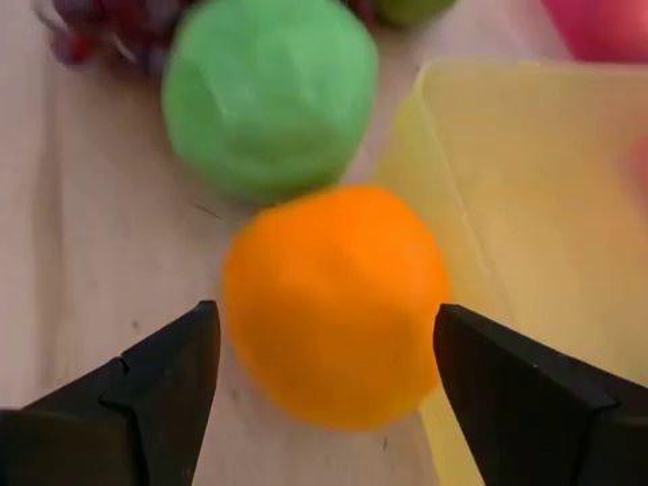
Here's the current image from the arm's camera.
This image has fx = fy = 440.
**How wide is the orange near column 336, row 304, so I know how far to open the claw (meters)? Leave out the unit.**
0.063

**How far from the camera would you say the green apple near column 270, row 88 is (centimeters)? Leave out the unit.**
12.9

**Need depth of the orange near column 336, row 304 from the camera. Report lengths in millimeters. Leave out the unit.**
108

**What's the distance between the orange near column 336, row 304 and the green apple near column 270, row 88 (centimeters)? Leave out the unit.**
6.6

